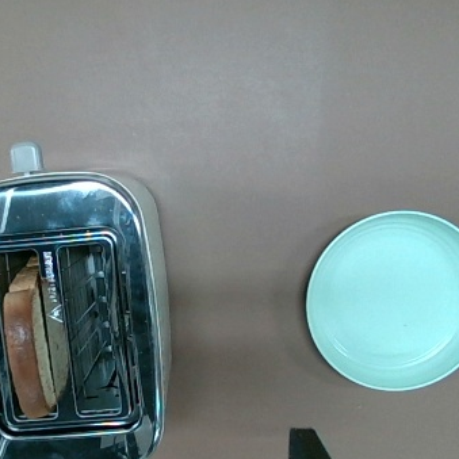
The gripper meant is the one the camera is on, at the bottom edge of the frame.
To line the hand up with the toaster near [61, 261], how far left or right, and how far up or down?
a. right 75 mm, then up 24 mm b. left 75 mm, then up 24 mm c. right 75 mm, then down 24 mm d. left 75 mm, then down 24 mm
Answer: b.
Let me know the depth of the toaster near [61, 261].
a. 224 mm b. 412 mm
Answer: b.
